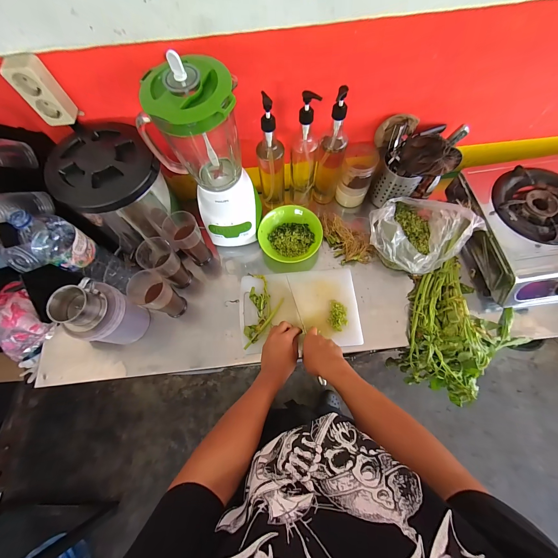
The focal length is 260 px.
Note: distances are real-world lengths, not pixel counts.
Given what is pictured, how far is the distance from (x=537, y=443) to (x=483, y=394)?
27.1 centimetres

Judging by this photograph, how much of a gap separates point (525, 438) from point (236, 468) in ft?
5.115

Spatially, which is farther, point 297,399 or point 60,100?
point 297,399

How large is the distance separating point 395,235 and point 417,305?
185 mm

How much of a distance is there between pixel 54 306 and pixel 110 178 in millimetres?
279

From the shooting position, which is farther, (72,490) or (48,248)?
(72,490)

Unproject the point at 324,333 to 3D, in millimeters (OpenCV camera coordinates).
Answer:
(115, 137, 652)

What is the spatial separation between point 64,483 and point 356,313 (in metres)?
1.612

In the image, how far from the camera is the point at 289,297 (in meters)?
0.678

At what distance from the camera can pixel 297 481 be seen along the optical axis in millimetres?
332

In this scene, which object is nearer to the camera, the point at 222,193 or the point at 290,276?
the point at 222,193

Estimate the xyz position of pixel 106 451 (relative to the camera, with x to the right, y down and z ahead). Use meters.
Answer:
(-0.852, 0.855, 1.273)

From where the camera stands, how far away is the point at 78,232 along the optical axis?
1.722ft

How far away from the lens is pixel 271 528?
244mm

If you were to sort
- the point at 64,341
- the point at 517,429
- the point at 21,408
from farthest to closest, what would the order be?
the point at 21,408, the point at 517,429, the point at 64,341

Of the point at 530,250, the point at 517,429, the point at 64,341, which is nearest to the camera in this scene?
the point at 530,250

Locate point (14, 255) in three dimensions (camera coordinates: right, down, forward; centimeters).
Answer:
(-56.3, -4.9, 54.7)

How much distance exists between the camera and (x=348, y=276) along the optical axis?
700 millimetres

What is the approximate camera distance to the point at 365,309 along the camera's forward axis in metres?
0.673

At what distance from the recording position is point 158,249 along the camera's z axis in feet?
2.308

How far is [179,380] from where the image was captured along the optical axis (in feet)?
4.501

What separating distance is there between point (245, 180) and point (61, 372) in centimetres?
68.3

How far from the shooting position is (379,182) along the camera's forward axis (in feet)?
2.323
